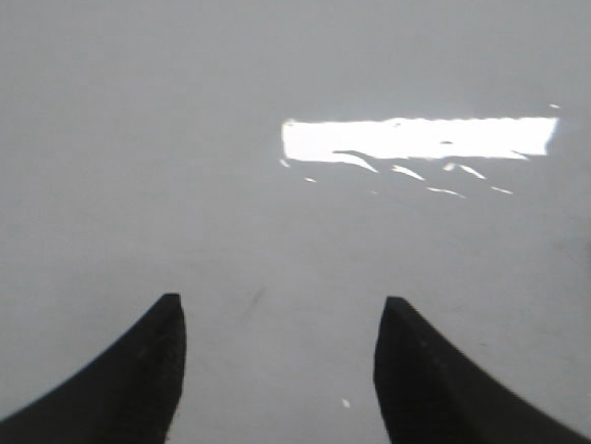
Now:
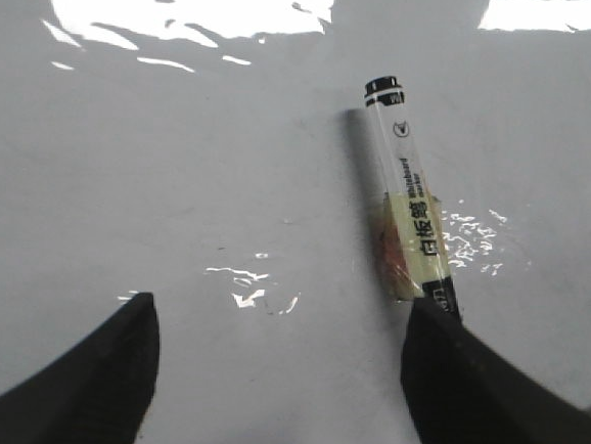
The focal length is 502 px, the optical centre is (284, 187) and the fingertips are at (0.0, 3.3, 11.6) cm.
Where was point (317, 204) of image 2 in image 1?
[574, 318]
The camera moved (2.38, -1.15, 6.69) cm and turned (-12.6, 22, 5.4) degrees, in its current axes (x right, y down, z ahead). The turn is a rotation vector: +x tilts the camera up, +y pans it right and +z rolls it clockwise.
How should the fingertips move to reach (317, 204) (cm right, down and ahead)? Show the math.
In image 1: (574, 318)
Lens distortion: small, but the shift is too small to rely on once the turn is undone
Estimated depth ≈ 21.4 cm
Right of the camera = (x − centre x) × depth ÷ focal length = (317 − 284) × 21.4 ÷ 502 = 1.4 cm
Down from the camera = (y − centre y) × depth ÷ focal length = (204 − 187) × 21.4 ÷ 502 = 0.7 cm
From the fingertips = (right, down, depth) − fingertips = (1.4, 0.7, 21.4) − (0.0, 3.3, 11.6) = (1.4, -2.6, 9.8) cm
If I closed now, would that point be between the fingertips? no
